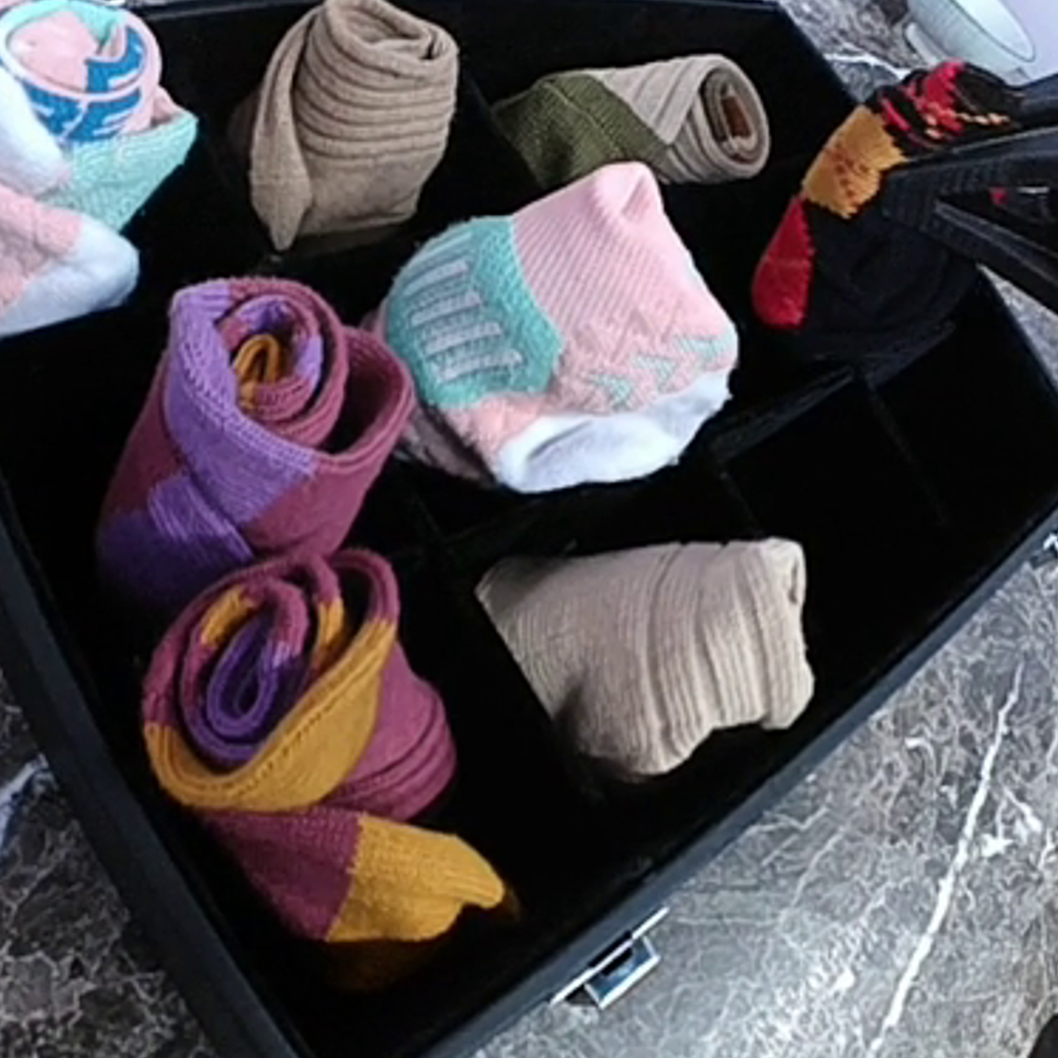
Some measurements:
1. Could you tell me whether the sock located at <659, 648> would fit into a gap 100 millimeters wide?
(A) Yes
(B) No
(A) Yes
